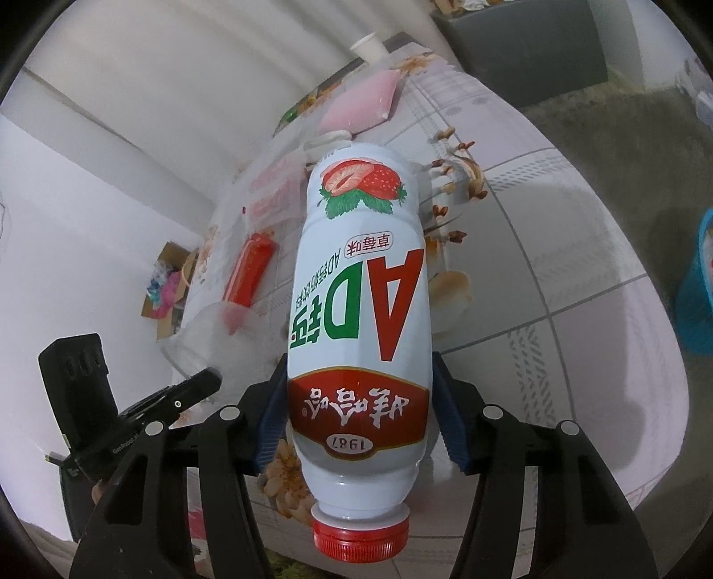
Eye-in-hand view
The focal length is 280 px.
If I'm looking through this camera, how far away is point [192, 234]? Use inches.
~47.9 in
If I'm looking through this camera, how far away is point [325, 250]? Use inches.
~4.2 in
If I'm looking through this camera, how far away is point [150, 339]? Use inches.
~47.7 in
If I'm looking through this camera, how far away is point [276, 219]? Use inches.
~9.4 in
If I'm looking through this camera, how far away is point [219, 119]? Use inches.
~32.9 in
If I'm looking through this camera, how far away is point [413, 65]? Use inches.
~9.6 in
